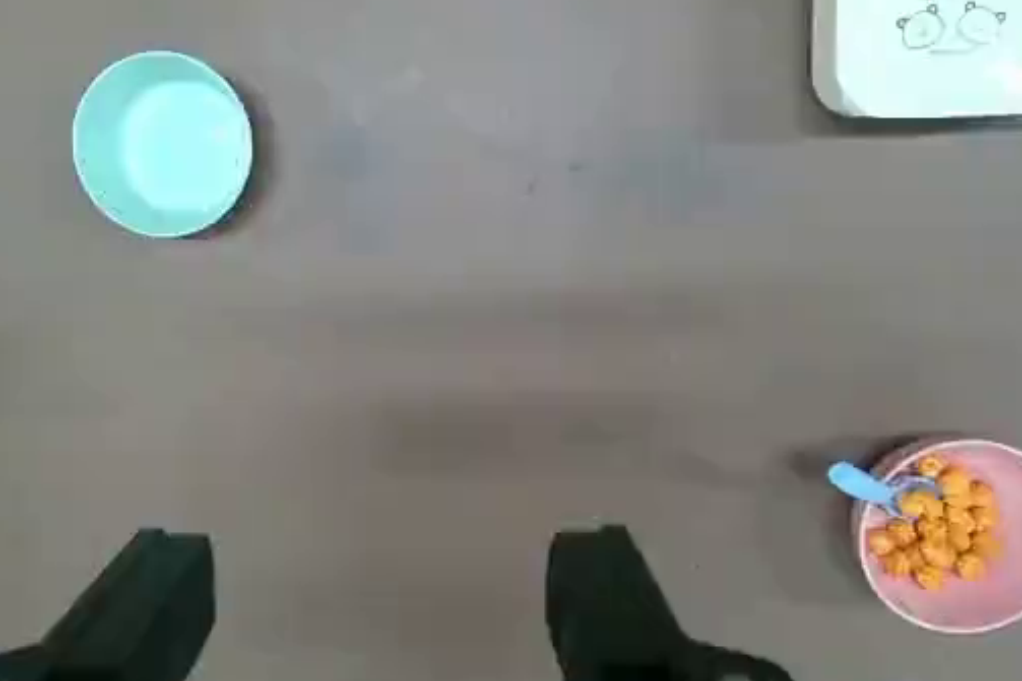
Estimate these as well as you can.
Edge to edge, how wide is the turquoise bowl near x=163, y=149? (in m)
0.113
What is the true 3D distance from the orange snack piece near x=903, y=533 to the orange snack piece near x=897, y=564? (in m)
0.023
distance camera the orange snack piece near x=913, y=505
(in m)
0.547
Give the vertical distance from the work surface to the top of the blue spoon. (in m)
0.088
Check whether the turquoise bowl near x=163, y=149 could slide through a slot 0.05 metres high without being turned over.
Yes
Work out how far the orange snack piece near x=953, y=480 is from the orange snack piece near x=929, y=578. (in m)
0.071
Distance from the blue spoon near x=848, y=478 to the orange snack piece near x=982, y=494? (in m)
0.148
